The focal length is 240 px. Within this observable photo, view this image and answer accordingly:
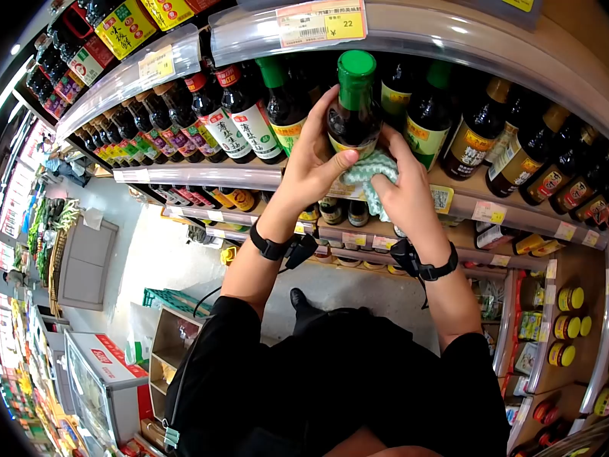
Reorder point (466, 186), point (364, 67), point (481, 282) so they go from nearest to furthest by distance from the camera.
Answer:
1. point (364, 67)
2. point (466, 186)
3. point (481, 282)

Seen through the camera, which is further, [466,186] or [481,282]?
[481,282]

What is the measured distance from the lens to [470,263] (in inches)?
32.92

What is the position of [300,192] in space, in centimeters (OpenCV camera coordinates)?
(-0.5, -4.5, 29.4)

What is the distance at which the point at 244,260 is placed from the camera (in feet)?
1.25

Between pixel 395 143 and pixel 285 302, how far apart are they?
150.1 centimetres

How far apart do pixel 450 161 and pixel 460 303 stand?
0.24 meters

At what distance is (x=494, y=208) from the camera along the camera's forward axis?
0.33 metres

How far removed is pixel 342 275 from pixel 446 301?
130.1 centimetres

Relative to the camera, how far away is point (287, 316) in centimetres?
155.9

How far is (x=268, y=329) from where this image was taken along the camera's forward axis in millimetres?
1548

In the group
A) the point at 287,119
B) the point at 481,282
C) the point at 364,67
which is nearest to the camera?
the point at 364,67

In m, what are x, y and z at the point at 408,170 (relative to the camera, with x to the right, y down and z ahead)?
(0.127, -0.073, 0.264)

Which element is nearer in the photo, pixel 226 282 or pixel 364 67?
pixel 364 67

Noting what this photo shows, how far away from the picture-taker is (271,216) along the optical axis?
0.34 meters

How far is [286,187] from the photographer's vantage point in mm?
305

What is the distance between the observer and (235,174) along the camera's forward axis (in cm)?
50.4

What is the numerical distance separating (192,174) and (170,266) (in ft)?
5.64

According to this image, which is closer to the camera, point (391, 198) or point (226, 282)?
point (391, 198)

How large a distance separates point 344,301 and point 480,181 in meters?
1.38

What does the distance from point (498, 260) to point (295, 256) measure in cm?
67.0

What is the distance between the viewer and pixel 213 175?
52.1 cm

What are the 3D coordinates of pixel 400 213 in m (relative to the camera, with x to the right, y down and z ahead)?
(0.117, -0.019, 0.272)
